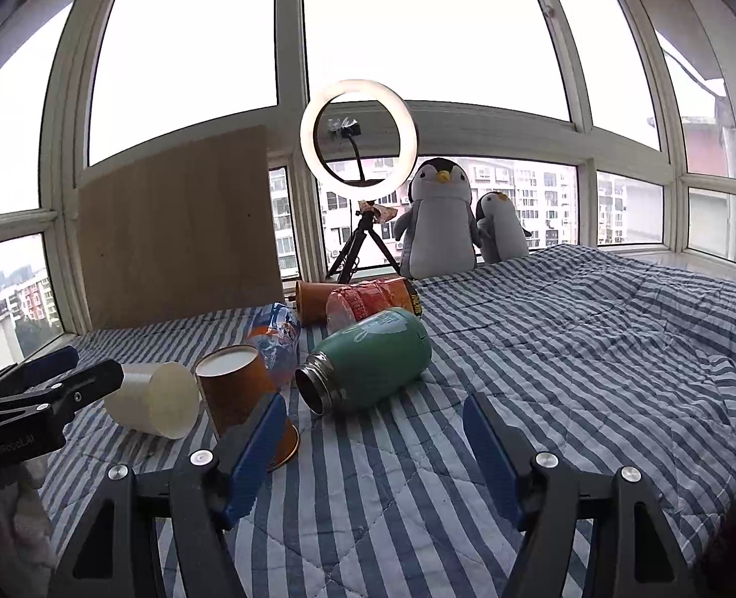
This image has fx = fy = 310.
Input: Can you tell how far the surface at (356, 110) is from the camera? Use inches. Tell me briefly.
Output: In this image, the depth of the surface at (356, 110) is roughly 23.8 in.
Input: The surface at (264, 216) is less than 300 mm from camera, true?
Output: No.
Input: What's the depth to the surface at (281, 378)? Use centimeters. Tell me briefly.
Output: The surface at (281, 378) sits 31.9 cm from the camera.
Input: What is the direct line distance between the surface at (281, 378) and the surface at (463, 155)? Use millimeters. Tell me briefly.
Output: distance from the surface at (281, 378) to the surface at (463, 155) is roughly 697 mm
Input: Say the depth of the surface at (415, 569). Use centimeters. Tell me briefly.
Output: In camera coordinates, the surface at (415, 569) has a depth of 11.8 cm.
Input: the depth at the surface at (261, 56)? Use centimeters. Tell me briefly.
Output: Measured from the camera, the surface at (261, 56) is 56.7 cm away.
